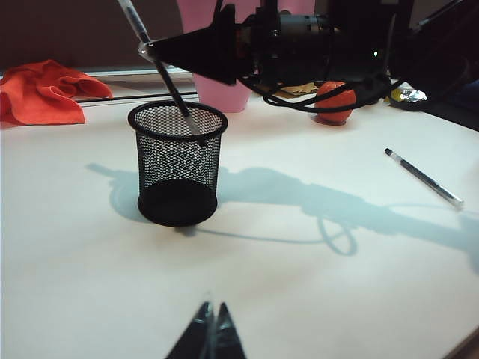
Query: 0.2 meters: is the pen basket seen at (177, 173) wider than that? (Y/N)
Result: N.
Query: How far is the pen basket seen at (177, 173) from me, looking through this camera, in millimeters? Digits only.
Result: 311
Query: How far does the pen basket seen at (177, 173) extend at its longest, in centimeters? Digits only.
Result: 12.1
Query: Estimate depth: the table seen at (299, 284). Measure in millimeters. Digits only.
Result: 292
